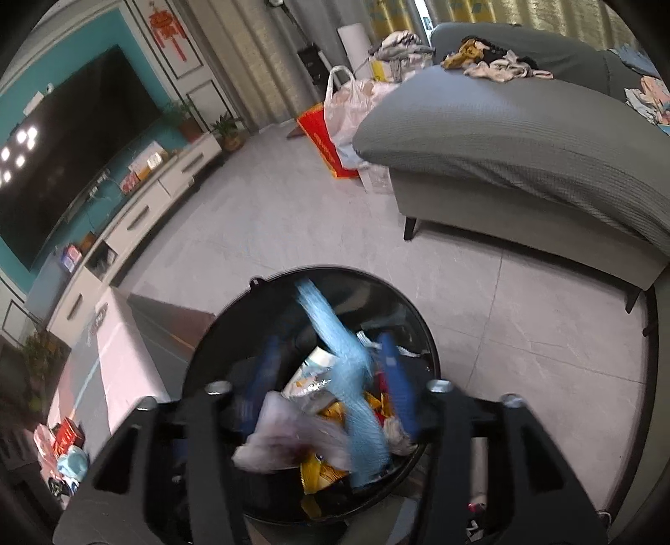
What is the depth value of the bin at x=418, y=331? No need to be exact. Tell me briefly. From the viewpoint of this photo, the bin at x=418, y=331 is 0.18 metres away.
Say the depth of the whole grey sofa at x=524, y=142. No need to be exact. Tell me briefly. In camera coordinates, the whole grey sofa at x=524, y=142 has a depth of 0.30 metres.
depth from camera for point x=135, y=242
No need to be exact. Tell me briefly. Seen from the camera, point x=135, y=242 lies at a depth of 1.48 metres.
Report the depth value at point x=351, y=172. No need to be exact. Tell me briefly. The distance between the lens and point x=351, y=172 is 1.06 metres.
